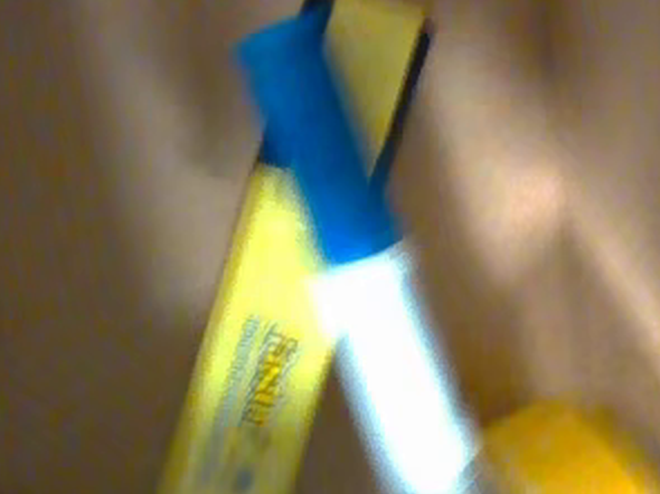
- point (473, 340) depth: 15.7 cm
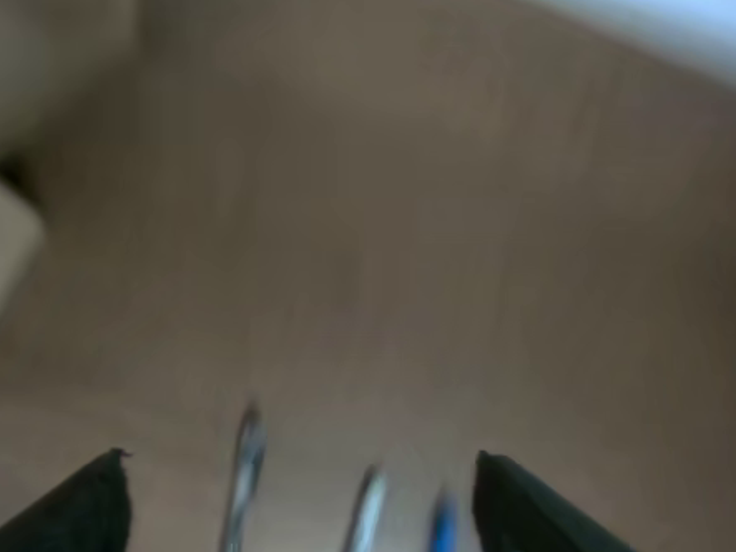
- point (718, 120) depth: 42.6 cm
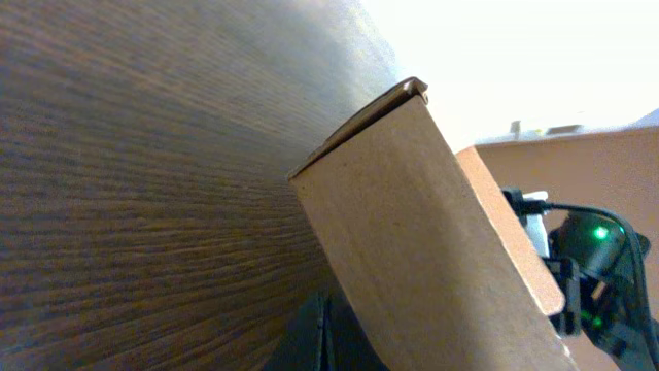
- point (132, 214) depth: 9.8 cm
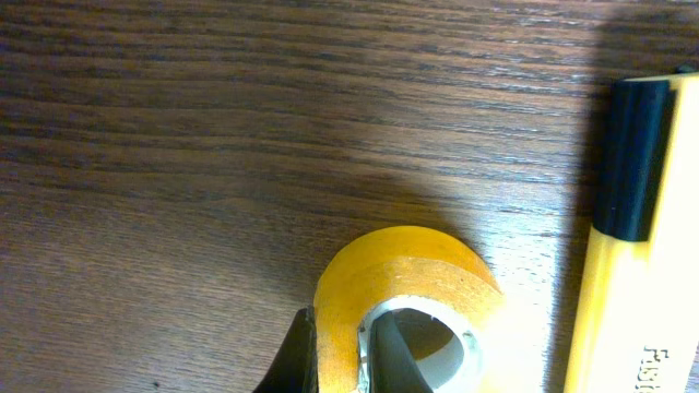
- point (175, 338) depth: 11.5 cm
